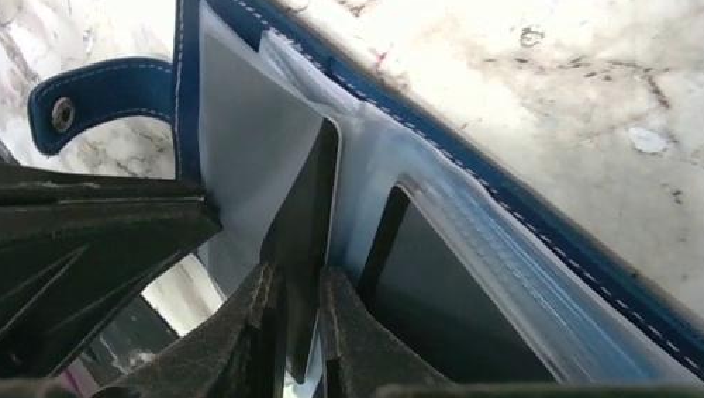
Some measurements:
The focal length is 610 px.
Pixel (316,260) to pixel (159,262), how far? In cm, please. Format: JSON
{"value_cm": 5.5}
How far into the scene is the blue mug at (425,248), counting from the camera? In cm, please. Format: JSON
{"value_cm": null}
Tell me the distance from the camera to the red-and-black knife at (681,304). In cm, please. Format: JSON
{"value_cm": null}
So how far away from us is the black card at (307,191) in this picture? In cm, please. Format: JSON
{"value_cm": 14.1}
